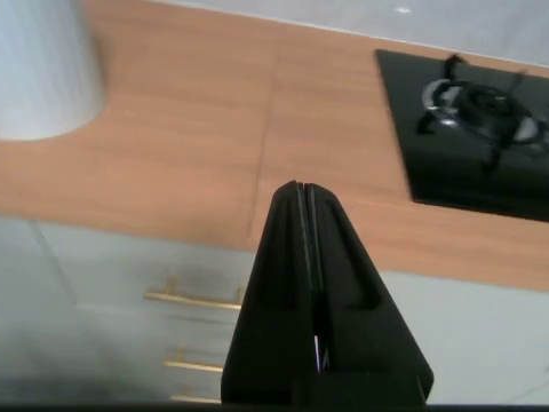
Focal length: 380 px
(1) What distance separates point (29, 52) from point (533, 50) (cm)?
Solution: about 85.7 cm
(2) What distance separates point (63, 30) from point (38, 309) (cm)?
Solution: about 39.3 cm
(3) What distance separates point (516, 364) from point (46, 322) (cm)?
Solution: about 71.9 cm
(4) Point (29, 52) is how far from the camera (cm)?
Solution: about 36.2 cm
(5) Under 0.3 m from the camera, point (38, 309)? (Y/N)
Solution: N
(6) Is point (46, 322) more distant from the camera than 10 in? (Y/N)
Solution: Y
